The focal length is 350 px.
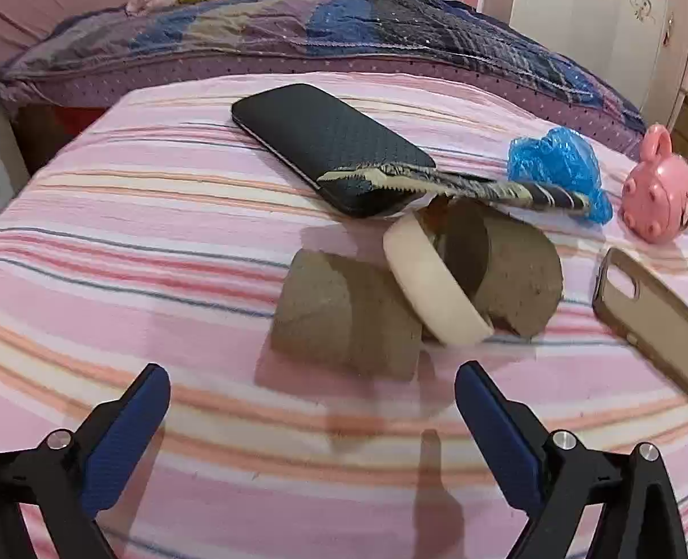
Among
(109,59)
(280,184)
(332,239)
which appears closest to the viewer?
(332,239)

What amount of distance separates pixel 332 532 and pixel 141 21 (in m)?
1.269

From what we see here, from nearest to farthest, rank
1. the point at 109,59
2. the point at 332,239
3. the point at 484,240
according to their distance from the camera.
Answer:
1. the point at 484,240
2. the point at 332,239
3. the point at 109,59

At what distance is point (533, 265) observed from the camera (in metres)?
0.137

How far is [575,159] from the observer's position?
0.188 m

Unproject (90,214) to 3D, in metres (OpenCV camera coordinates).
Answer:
(-0.154, -0.040, 0.173)

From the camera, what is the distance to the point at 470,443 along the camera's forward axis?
0.392 ft

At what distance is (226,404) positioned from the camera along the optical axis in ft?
0.394

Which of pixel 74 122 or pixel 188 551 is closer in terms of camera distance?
pixel 188 551

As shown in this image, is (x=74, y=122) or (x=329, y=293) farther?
(x=74, y=122)

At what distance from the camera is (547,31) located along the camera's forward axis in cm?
146.9

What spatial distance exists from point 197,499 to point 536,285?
0.155 m

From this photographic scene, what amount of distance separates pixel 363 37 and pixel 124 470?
2.703 feet

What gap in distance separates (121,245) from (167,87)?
25.6 cm

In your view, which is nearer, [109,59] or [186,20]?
[109,59]

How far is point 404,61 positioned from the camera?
0.643 meters

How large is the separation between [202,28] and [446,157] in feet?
2.583

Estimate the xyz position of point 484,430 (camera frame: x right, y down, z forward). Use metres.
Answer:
(0.042, 0.045, 0.092)

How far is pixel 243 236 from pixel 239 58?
0.683m

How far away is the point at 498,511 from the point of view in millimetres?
101

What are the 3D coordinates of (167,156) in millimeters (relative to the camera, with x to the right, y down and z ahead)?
(-124, -88, 217)

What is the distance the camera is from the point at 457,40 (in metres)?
0.666

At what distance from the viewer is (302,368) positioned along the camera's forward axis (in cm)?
13.4
